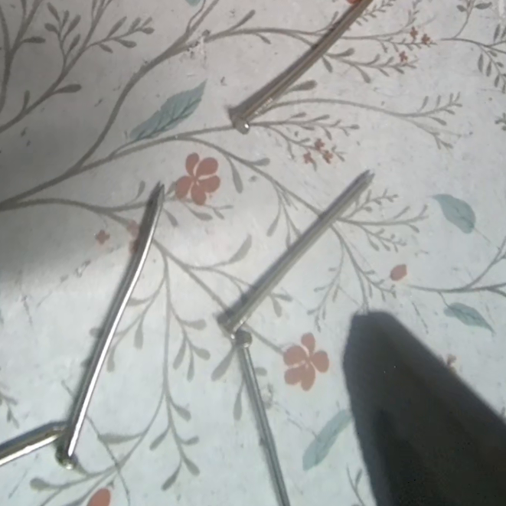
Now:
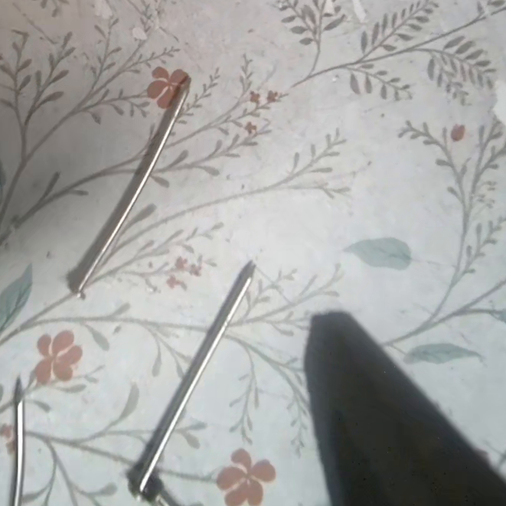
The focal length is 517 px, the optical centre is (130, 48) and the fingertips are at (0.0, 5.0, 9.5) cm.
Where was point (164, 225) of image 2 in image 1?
[317, 104]
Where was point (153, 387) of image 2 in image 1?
[263, 245]
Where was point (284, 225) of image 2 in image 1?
[400, 152]
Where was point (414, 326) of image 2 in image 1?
[459, 285]
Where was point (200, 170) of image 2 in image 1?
[358, 71]
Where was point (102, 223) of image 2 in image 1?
[272, 76]
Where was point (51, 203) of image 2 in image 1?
[239, 35]
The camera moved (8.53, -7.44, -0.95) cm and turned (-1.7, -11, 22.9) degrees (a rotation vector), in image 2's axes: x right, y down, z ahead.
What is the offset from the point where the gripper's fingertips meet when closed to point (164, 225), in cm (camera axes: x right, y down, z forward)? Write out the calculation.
Match in image 1: (317, 104)
Lens distortion: small
Without the rotation = (317, 104) rotated by (1.7, 11, -22.9) degrees = (441, -12)
Parallax in x = 441 - 164 = 277 px
Pixels from centre = 441 - 130 = 311 px
Depth = (focal length * move right - pixels from centre * move ahead) / parallax = (517 * 8.53 - 311 * (-0.95)) / 277 = (4410.01 - (-295.45)) / 277 = 4705.46 / 277 = 17.0 cm
Right of the camera ~ 1.1 cm
Down from the camera ~ 5.4 cm
Offset = (right, down, depth) - fingertips = (1.1, 5.4, 17.0) - (0.0, 5.0, 9.5) = (1.1, 0.4, 7.5) cm
Between the fingers? no
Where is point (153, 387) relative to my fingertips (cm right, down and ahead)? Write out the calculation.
Match in image 1: (263, 245)
Lens distortion: small
Without the rotation = (263, 245) rotated by (1.7, 11, -22.9) degrees = (442, 151)
Parallax in x = 442 - 153 = 289 px
Pixels from centre = 442 - 130 = 312 px
Depth = (focal length * move right - pixels from centre * move ahead) / parallax = (517 * 8.53 - 312 * (-0.95)) / 289 = (4410.01 - (-296.4)) / 289 = 4706.41 / 289 = 16.3 cm
Right of the camera ~ 0.7 cm
Down from the camera ~ 10.0 cm
Offset = (right, down, depth) - fingertips = (0.7, 10.0, 16.3) - (0.0, 5.0, 9.5) = (0.7, 5.0, 6.8) cm
Between the fingers? no
